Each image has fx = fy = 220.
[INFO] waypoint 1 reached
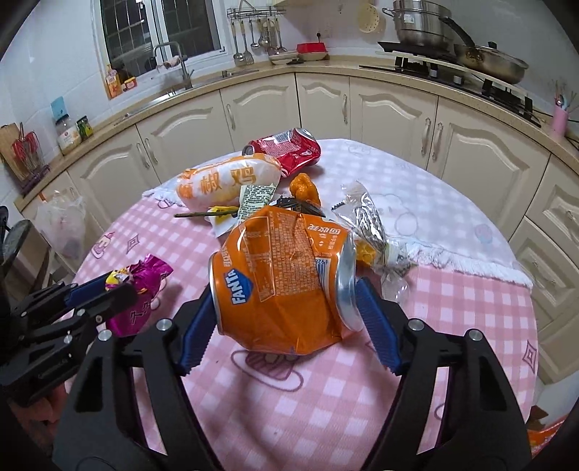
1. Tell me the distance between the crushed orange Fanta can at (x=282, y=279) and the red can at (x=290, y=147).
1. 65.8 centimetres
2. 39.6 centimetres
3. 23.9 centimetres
3
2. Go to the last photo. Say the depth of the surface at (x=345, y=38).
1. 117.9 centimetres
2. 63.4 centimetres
1
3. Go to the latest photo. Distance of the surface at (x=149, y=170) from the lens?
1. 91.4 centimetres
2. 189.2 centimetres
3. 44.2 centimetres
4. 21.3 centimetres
1
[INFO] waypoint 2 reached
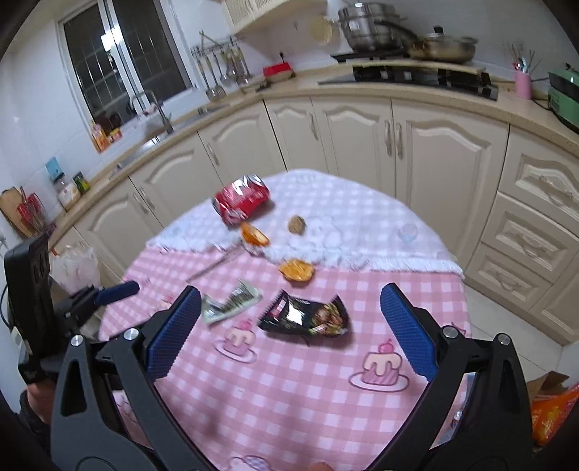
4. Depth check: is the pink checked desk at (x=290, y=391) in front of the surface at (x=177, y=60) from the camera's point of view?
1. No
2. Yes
2
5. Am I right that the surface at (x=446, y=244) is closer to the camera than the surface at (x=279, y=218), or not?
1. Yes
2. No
2
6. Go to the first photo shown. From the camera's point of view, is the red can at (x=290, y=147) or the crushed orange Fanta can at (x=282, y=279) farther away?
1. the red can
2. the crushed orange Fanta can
1
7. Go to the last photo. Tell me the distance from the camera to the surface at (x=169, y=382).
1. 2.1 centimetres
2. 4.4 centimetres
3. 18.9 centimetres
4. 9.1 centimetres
3
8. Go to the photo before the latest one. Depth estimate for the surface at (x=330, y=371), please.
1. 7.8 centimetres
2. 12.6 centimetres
2
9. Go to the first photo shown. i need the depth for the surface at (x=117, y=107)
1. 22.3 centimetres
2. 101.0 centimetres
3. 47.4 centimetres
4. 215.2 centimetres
2
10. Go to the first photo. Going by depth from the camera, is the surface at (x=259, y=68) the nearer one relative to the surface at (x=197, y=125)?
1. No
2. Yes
1
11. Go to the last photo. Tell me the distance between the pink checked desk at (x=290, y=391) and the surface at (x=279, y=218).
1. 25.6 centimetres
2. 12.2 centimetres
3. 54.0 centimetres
1
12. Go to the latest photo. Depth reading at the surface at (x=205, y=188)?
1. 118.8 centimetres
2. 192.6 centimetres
1
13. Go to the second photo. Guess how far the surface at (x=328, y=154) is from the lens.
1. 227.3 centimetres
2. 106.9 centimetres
2
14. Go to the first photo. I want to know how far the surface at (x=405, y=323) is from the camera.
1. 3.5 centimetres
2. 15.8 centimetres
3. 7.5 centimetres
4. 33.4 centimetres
3
